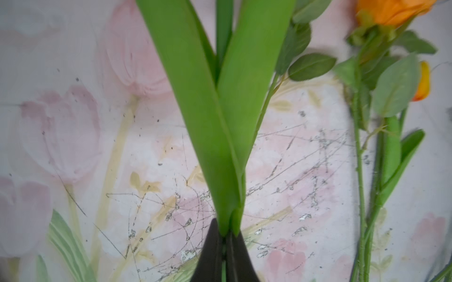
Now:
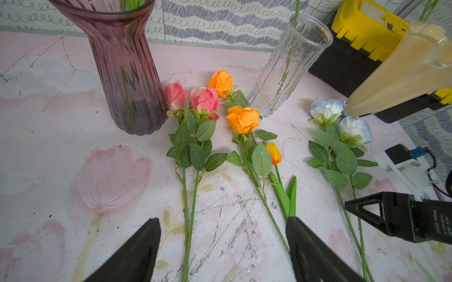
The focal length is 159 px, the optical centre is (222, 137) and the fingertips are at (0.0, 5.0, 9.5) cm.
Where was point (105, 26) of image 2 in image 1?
out of view
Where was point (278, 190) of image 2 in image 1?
[389, 143]
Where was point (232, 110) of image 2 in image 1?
out of view
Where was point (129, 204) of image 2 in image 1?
[171, 95]
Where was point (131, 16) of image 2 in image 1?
out of view
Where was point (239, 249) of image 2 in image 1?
[299, 194]
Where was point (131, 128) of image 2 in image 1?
out of view
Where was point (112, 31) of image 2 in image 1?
out of view
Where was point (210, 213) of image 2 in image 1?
[276, 141]
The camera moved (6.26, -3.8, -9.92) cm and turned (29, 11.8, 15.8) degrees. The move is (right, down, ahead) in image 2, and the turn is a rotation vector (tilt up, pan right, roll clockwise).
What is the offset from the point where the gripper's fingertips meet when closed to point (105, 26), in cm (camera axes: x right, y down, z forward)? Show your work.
Same point in image 1: out of view, so can't triangulate
Depth by eye ~ 14.2 cm
Right of the camera ~ -10.5 cm
Down from the camera ~ -9.3 cm
Offset = (right, down, depth) - fingertips = (-10.5, -9.3, 14.2) - (0.0, 5.0, 9.5) = (-10.5, -14.3, 4.7) cm
Would closing now pinch that exact spot? no
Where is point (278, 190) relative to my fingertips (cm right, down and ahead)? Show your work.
Same point in image 1: (389, 143)
Lens distortion: small
Corrected for the turn = (389, 143) rotated by (-29, -11.8, -15.8) degrees = (347, 182)
Parallax in x = 347 - 278 = 69 px
Pixels from centre = 347 - 222 = 125 px
Depth = (focal length * move right - pixels from centre * move ahead) / parallax = (159 * 6.26 - 125 * (-9.92)) / 69 = (995.34 - (-1240)) / 69 = 2235.34 / 69 = 32.4 cm
Right of the camera ~ 11.4 cm
Down from the camera ~ 10.2 cm
Offset = (right, down, depth) - fingertips = (11.4, 10.2, 32.4) - (0.0, 5.0, 9.5) = (11.4, 5.2, 22.9) cm
Would closing now pinch that exact spot? no
